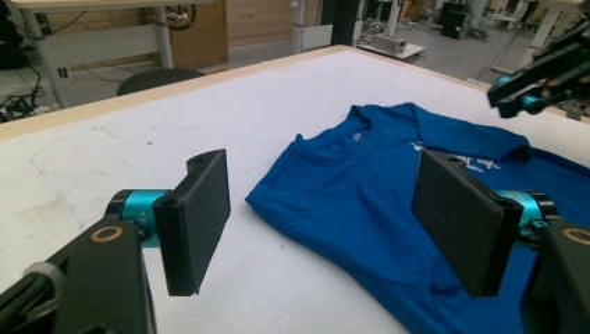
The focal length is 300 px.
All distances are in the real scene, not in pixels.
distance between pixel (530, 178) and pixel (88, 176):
439 mm
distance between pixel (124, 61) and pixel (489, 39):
4297 mm
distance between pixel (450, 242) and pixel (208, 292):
155 mm
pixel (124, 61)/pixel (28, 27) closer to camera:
Pixel (28, 27)
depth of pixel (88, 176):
268 mm
